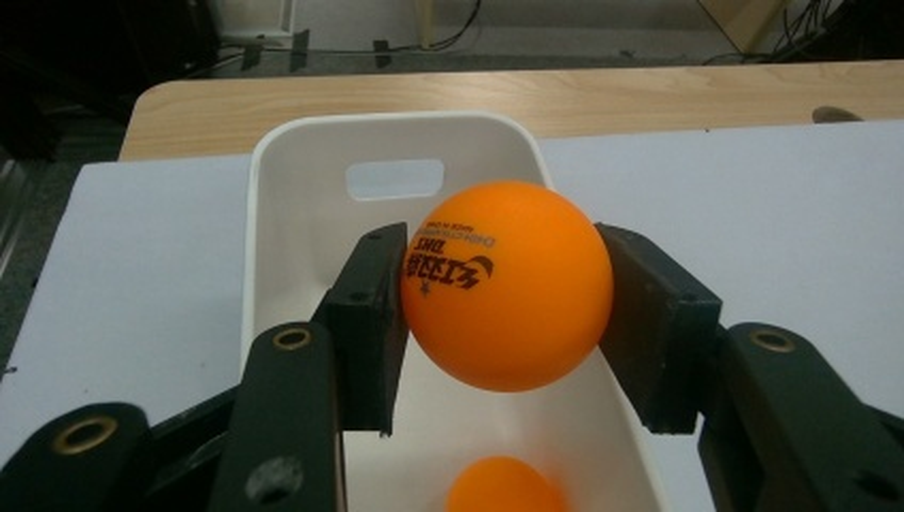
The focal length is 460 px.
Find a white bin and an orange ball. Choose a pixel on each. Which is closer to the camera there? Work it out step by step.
White bin: at (386, 176), depth ≈ 28.6 cm
Orange ball: at (499, 485), depth ≈ 16.3 cm
Compare the depths: 16.3 < 28.6
Closer to the camera: orange ball
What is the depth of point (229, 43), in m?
1.510
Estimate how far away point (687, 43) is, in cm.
164.9
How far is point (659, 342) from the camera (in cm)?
7.2
